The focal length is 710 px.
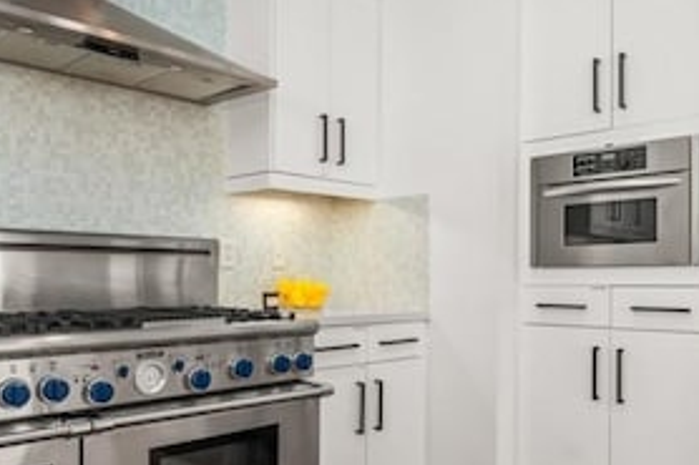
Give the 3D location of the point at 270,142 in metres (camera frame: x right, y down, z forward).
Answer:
(-0.34, -0.39, 3.23)

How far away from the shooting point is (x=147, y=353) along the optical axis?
2231 millimetres

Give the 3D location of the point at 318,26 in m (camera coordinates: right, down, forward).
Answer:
(-0.13, -0.95, 3.43)

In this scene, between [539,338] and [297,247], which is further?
[297,247]

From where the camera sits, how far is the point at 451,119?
3.37 meters

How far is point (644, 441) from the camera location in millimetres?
2636

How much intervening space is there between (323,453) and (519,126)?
166 cm

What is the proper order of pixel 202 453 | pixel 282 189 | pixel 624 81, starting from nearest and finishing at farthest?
pixel 202 453 < pixel 624 81 < pixel 282 189

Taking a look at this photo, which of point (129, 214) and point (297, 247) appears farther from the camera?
point (297, 247)

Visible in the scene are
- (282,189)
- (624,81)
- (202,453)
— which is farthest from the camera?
(282,189)

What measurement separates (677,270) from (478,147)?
1.06m

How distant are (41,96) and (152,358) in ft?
4.03

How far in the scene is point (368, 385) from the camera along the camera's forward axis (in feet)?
10.1

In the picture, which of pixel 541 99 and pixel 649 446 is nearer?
pixel 649 446

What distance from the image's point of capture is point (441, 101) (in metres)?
3.42

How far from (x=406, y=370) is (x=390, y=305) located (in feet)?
1.43

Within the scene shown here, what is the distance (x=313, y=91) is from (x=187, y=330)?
1.48 metres

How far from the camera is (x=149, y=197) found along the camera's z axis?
10.3ft

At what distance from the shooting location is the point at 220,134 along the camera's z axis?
3.42 meters

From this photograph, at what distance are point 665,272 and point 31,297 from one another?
7.85 ft

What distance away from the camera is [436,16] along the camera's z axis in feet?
11.5

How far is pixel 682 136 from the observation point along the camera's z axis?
2.63 m

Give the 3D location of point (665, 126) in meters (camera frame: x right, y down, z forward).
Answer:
(1.23, -0.41, 2.68)
